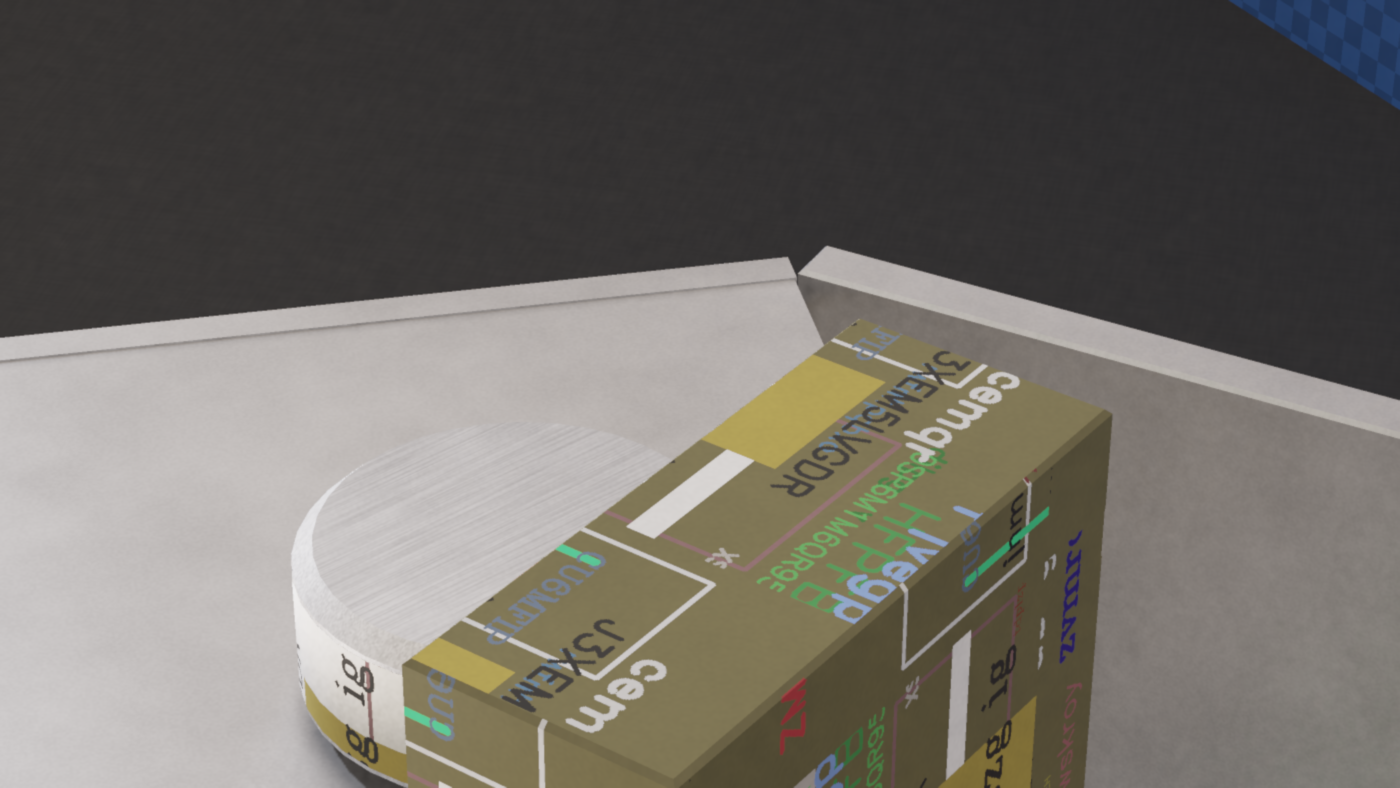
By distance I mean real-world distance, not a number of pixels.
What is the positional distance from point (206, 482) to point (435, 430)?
51mm

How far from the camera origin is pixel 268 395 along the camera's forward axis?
2.588 feet

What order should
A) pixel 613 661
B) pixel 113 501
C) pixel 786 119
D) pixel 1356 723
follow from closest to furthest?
pixel 613 661
pixel 113 501
pixel 1356 723
pixel 786 119

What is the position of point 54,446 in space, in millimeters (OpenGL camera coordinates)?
(-138, -11, -772)

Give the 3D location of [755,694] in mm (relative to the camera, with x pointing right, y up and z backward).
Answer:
(6, -34, -407)

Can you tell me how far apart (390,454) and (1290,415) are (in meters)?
0.206

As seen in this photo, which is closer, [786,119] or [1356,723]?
[1356,723]

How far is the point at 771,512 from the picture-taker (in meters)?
0.437

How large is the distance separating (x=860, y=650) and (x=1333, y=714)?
1.388ft

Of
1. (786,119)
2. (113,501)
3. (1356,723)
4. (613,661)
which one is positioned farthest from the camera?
(786,119)

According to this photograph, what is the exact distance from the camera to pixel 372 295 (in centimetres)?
371.7

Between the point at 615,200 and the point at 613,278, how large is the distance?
10.042 ft

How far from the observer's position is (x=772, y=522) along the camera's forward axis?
0.436 m

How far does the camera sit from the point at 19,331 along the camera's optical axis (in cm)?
365.6

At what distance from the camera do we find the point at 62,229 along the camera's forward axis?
3.829m

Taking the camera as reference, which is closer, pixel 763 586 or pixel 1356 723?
pixel 763 586

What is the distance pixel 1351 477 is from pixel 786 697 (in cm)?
40.2

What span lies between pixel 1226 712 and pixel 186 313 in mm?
2926

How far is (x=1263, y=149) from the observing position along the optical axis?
13.070 feet

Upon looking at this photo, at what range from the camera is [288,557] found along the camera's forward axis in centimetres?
73.7

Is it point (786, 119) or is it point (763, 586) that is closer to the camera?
point (763, 586)

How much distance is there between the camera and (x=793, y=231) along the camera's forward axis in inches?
150.77

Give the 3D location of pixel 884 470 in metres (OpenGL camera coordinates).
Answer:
(0.023, -0.009, -0.445)
